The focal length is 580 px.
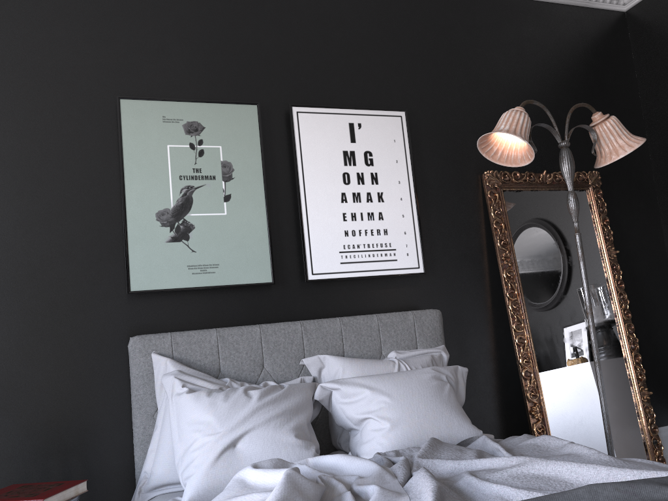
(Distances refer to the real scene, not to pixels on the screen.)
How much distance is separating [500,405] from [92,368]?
2443mm

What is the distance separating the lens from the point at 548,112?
10.9ft

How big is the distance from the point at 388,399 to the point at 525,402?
52.4 inches

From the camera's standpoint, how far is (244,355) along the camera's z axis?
3035 millimetres

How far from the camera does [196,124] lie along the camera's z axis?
326 centimetres

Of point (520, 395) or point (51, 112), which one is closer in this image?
point (51, 112)

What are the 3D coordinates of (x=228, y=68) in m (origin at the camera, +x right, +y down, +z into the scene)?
(-0.62, -1.15, 3.43)

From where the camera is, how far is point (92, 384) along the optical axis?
9.60ft

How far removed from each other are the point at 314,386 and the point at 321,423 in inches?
13.5

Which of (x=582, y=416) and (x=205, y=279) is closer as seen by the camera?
(x=205, y=279)

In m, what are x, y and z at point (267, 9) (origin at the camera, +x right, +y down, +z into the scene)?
(-0.41, -1.56, 3.57)

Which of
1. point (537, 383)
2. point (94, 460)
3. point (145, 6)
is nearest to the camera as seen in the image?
point (94, 460)

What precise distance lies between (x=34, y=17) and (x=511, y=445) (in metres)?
3.20

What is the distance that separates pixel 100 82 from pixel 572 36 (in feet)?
11.2

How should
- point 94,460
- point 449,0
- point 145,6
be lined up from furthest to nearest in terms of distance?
point 449,0, point 145,6, point 94,460

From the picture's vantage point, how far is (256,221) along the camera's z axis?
3.29 m

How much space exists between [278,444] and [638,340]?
9.84ft

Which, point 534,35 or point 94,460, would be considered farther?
point 534,35

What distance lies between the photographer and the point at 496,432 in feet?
12.0

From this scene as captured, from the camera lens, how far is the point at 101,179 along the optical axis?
309 cm

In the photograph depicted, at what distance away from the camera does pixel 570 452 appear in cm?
213

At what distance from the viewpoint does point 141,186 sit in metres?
3.11

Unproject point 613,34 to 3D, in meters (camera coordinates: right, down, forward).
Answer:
(2.20, -1.79, 4.54)
